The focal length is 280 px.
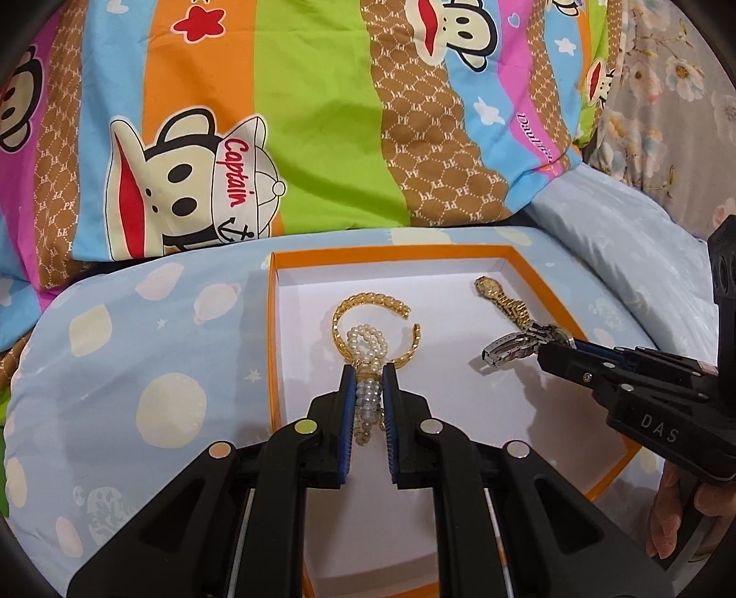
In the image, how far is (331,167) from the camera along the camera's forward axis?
0.941ft

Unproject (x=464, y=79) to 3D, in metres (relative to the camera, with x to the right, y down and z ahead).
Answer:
(0.155, -0.352, 0.333)

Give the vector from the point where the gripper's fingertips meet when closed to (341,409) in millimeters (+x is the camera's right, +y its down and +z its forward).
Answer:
(-8, 0, -47)

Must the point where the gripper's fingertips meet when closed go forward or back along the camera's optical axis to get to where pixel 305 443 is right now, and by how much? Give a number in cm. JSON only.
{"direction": "back", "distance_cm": 6.4}

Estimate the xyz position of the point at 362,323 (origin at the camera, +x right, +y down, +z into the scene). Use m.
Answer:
(-0.003, 0.016, 0.184)

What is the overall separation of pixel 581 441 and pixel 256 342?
0.740ft

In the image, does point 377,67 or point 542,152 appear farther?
point 542,152

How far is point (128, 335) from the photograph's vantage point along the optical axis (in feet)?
0.49

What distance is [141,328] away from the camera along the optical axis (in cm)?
15.4

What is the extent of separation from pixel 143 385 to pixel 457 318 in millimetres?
221

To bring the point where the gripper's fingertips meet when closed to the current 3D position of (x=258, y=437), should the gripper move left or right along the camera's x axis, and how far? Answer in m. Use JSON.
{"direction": "left", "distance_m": 0.056}

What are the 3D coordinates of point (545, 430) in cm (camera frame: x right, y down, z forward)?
(11.3, 8.3, 13.9)

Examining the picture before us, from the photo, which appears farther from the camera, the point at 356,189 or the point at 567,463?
the point at 356,189

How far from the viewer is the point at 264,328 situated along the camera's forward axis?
174 mm

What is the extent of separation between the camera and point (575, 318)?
21.4 centimetres

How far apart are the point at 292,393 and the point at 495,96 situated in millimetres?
524

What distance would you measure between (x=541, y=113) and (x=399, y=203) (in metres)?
0.46

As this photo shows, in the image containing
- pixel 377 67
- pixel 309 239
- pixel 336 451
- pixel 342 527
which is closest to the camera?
pixel 336 451

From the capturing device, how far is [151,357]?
14.2 cm

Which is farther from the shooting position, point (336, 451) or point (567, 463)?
point (567, 463)

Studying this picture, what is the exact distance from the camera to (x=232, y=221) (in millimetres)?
248

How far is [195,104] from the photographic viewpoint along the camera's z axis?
20.5cm

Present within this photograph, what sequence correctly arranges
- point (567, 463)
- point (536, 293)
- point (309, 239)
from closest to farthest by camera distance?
point (567, 463)
point (536, 293)
point (309, 239)

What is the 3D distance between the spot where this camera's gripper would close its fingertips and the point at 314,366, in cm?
4.3

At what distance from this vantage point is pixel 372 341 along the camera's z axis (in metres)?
0.16

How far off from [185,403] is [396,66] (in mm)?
430
